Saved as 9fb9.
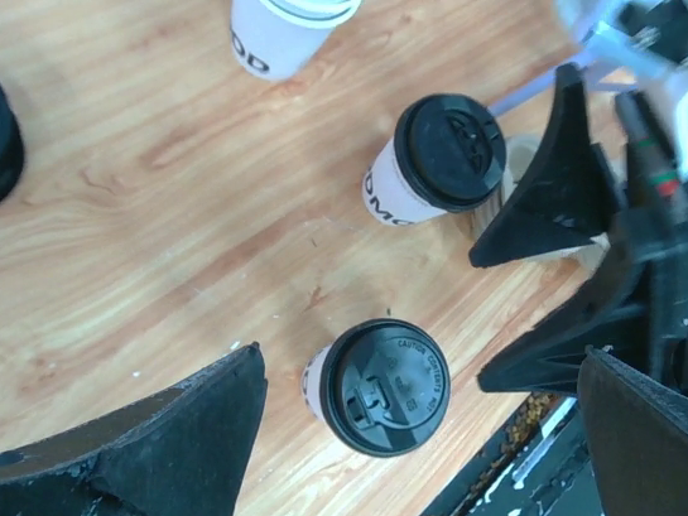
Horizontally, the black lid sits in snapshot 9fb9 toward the right.
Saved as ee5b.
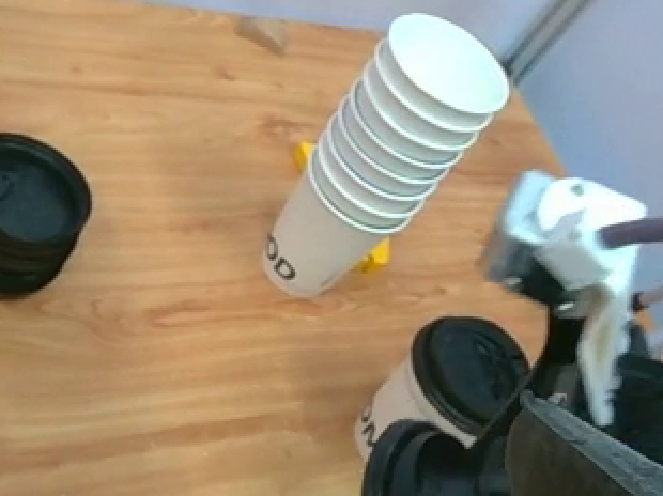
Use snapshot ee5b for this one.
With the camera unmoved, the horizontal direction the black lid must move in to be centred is left.
